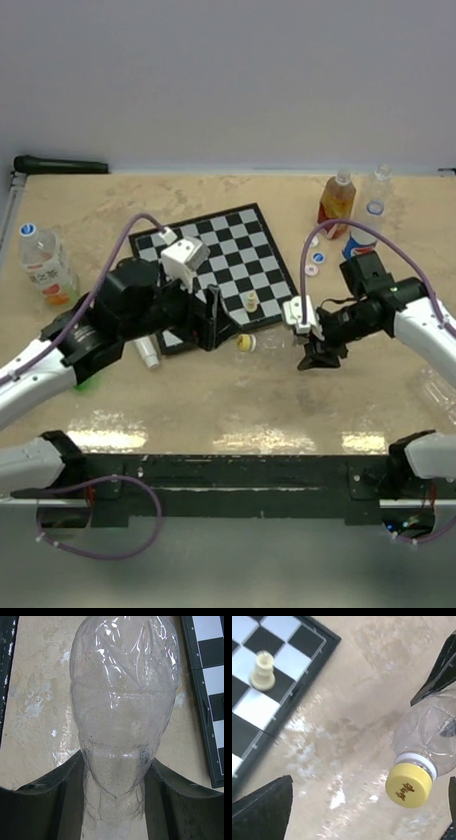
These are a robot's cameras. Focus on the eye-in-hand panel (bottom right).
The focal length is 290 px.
**Question:** Width across the cream pawn at (261, 672), please. [metres] A rough figure will do.
**Answer:** 0.02 m

